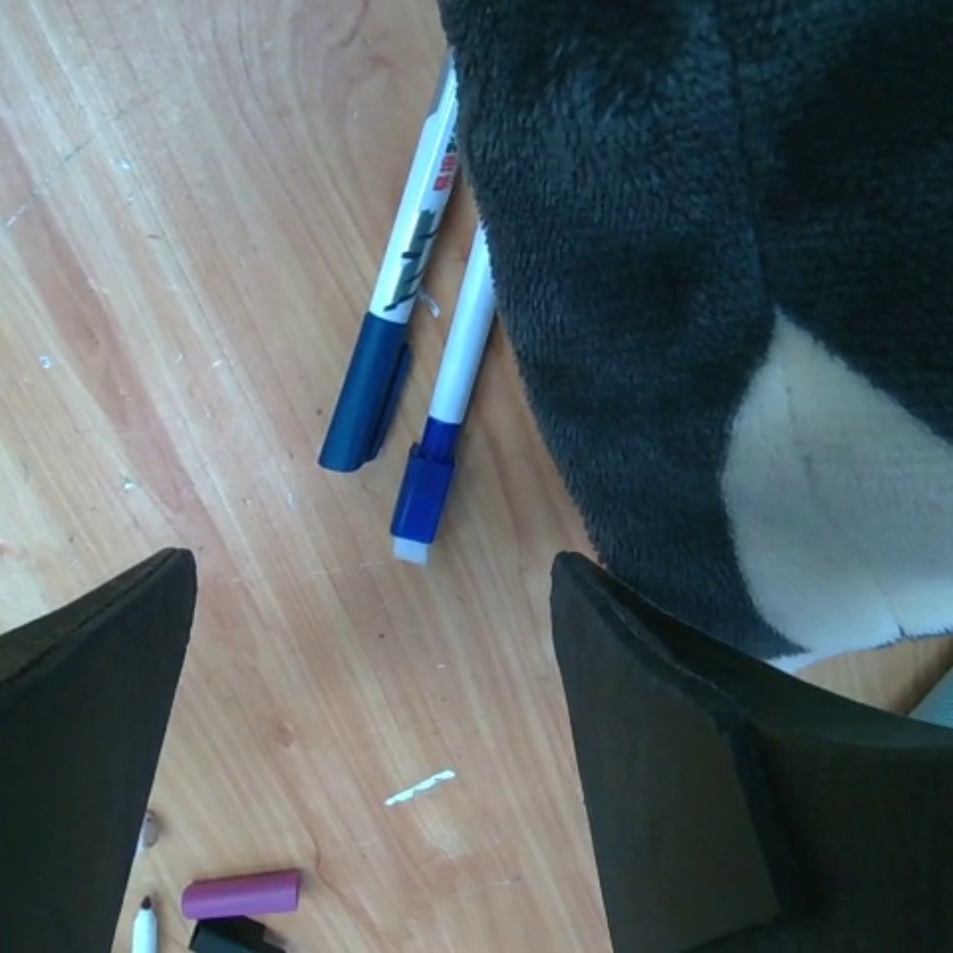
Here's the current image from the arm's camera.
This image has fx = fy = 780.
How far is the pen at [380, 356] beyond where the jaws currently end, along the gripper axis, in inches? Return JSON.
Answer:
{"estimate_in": 2.5}
